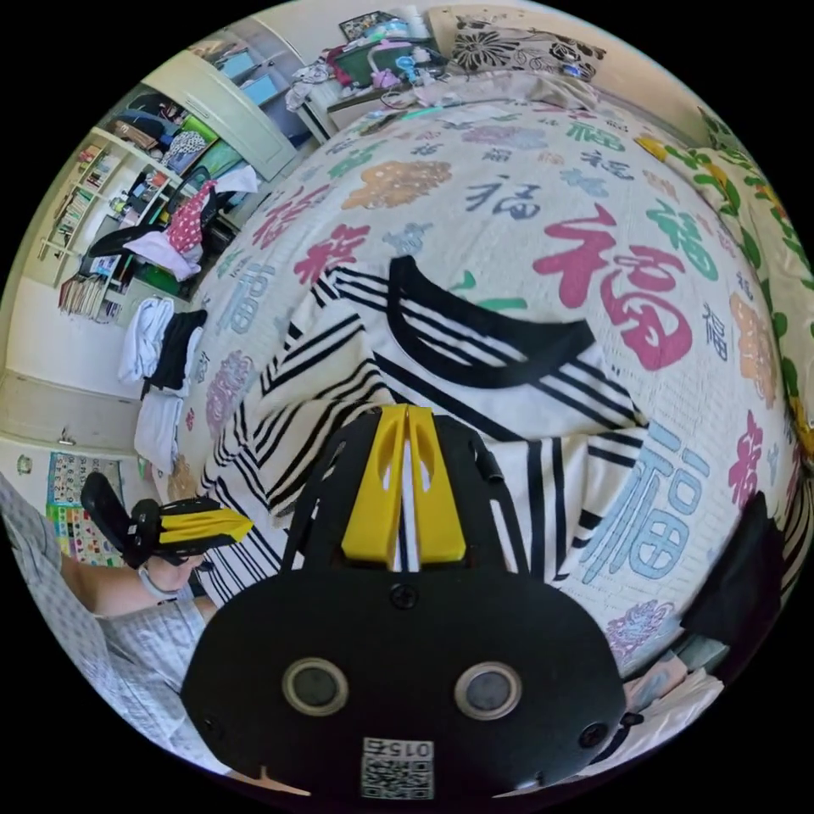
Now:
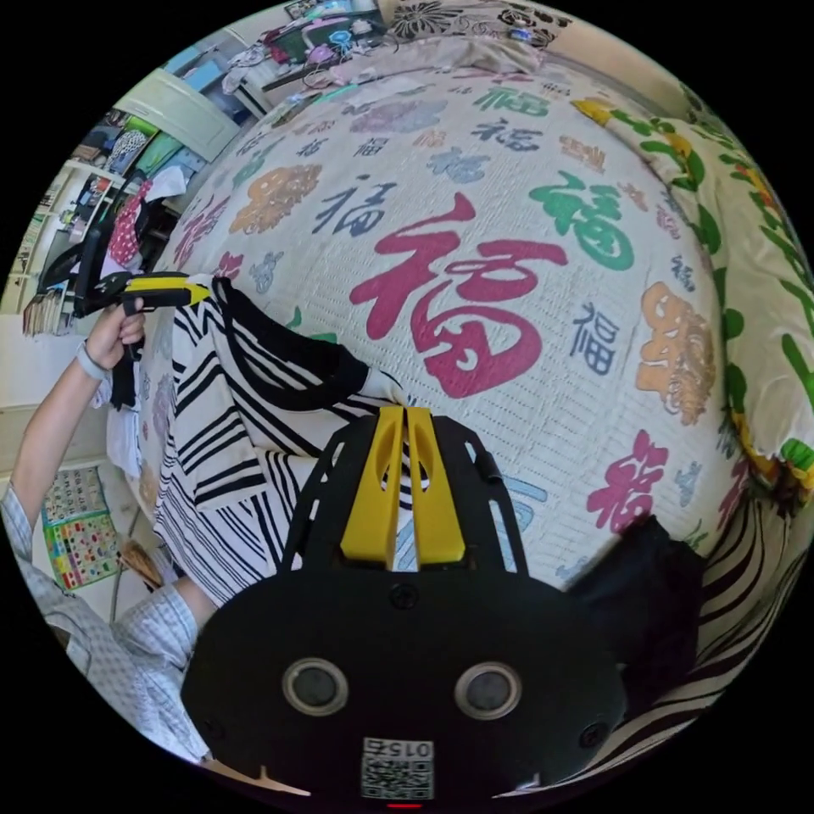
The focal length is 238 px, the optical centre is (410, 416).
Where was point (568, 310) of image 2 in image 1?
[697, 307]
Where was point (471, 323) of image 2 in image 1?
[646, 306]
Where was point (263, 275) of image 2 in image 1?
[406, 242]
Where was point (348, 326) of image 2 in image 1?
[537, 294]
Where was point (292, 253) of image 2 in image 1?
[444, 225]
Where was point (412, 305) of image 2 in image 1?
[598, 284]
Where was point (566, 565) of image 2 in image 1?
[713, 545]
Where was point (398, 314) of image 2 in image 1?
[588, 289]
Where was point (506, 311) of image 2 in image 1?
[665, 301]
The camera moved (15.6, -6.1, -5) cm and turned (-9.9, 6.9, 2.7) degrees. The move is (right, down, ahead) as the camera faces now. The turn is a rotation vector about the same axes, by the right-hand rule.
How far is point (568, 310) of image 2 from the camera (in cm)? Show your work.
Match in image 1: (697, 307)
Lens distortion: too large to triangulate
Depth: about 19.0 cm
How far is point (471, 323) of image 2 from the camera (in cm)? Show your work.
Match in image 1: (646, 306)
Lens distortion: too large to triangulate
Depth: about 20.7 cm
